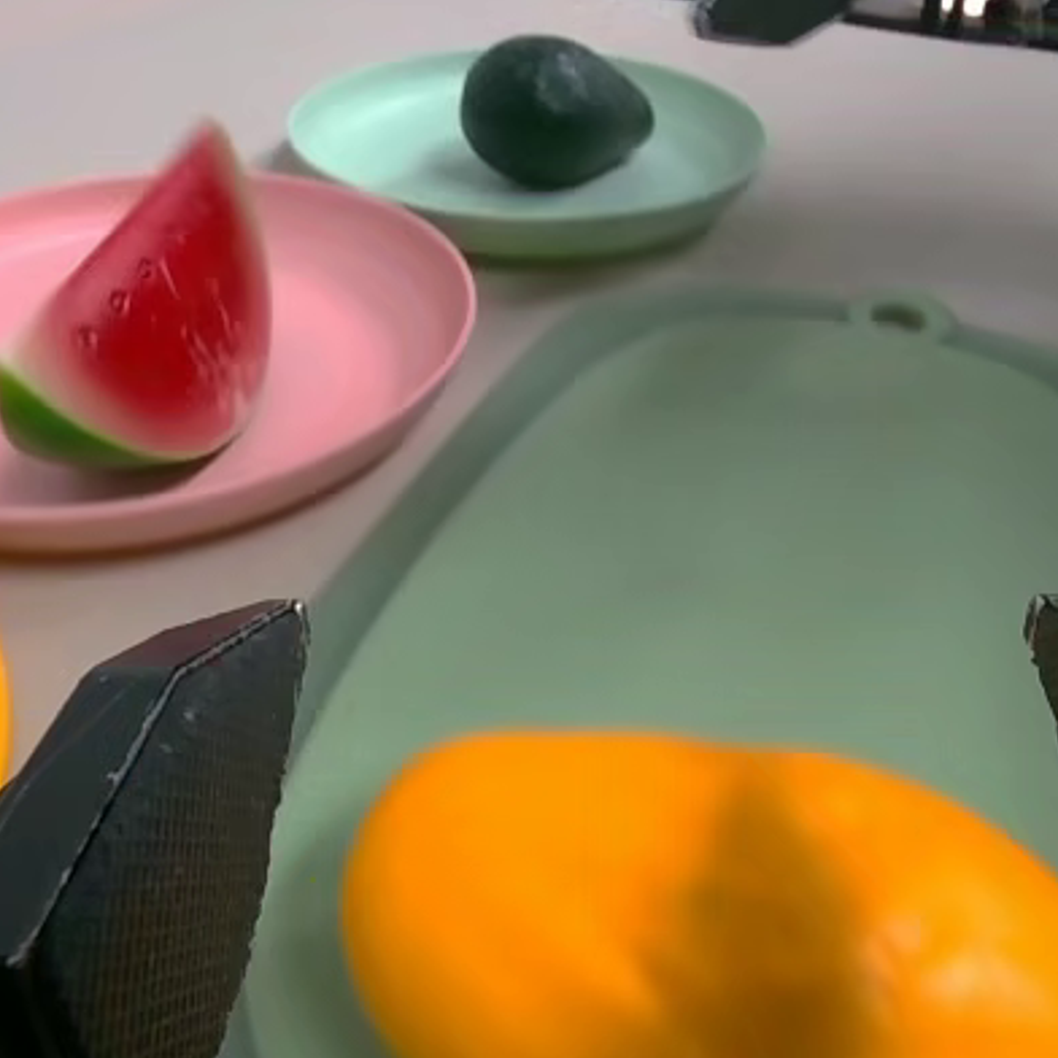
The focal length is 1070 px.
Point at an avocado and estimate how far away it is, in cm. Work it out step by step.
Pixel: (554, 117)
Endpoints: (489, 51), (605, 168)
Apparent span = √((605 − 489)² + (168 − 51)²) = 165 px
Physical span ≈ 6.1 cm
Distance from the camera = focal length × physical span ÷ apparent span = 1070 × 6.1 ÷ 165 = 39.6 cm
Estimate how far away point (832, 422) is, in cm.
29.1
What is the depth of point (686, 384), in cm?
30.6
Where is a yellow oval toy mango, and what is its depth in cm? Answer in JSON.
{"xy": [657, 956], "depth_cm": 12.1}
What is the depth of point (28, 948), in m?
0.055
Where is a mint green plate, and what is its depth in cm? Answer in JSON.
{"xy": [379, 130], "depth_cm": 45.4}
